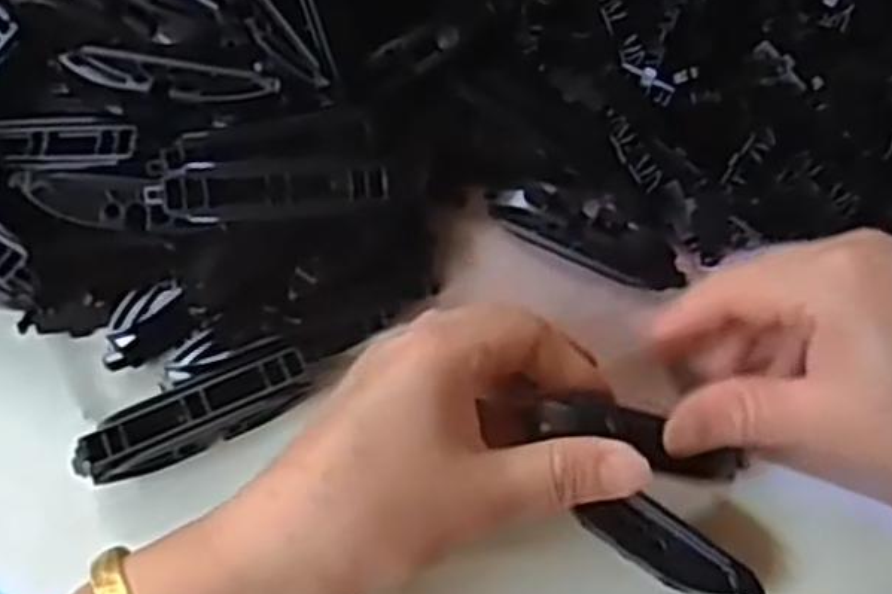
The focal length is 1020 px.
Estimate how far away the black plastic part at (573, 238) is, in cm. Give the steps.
Opposite edges: (490, 192), (684, 282)
True size ≈ 8.2 cm
Size in pixels = √((684 − 490)² + (282 − 192)²) = 214 px
Depth = focal length × true size / size in pixels = 1020 × 8.2 / 214 = 39.1 cm
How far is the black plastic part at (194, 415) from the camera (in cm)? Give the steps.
Opposite edges: (74, 470), (311, 364)
True size ≈ 8.7 cm
Size in pixels = √((311 − 74)² + (470 − 364)²) = 260 px
Depth = focal length × true size / size in pixels = 1020 × 8.7 / 260 = 34.1 cm
